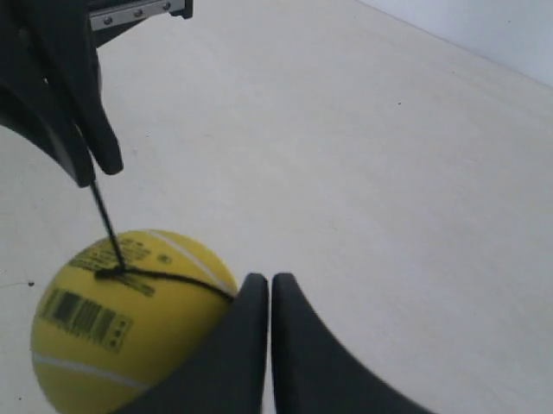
The ball seen at (121,329) is how far from the camera? Give it in centimetres. Just the number. Answer: 9.2
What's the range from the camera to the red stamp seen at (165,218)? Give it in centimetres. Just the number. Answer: Red stamp not found.
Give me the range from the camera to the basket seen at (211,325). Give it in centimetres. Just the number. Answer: Not found.
